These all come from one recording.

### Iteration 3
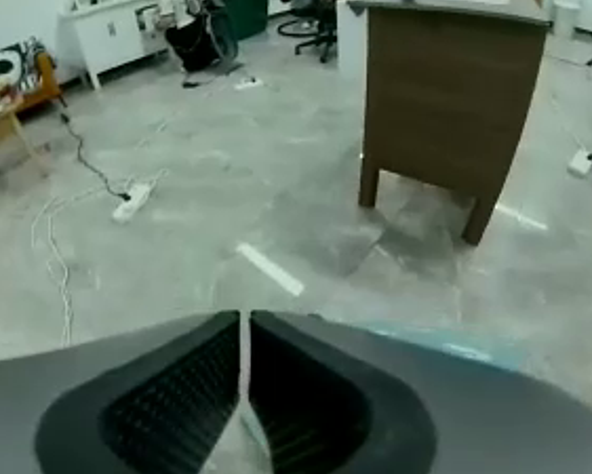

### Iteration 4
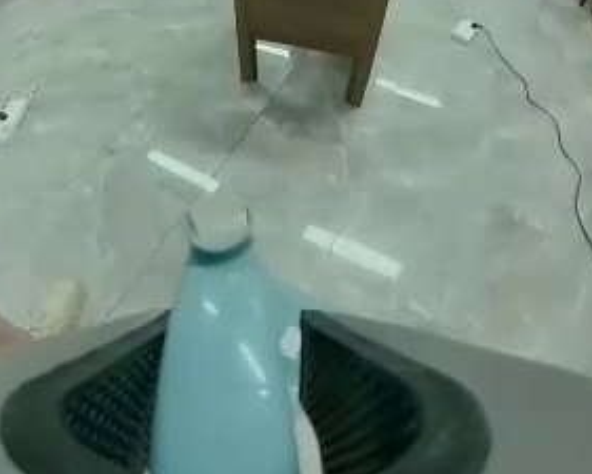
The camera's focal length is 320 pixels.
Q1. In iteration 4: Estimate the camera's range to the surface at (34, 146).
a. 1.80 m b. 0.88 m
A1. b. 0.88 m

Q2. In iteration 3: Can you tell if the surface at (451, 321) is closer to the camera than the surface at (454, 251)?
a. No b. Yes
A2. b. Yes

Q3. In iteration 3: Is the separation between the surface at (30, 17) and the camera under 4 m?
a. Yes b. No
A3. a. Yes

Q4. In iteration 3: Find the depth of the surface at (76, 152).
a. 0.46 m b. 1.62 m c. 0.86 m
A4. b. 1.62 m

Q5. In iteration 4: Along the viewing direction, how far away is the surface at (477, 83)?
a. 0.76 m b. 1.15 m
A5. b. 1.15 m

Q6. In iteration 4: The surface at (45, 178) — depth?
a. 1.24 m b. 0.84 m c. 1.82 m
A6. b. 0.84 m

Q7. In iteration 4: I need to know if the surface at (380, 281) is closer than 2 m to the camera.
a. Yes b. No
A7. a. Yes

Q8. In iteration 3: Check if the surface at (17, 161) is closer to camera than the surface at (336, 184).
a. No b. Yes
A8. a. No

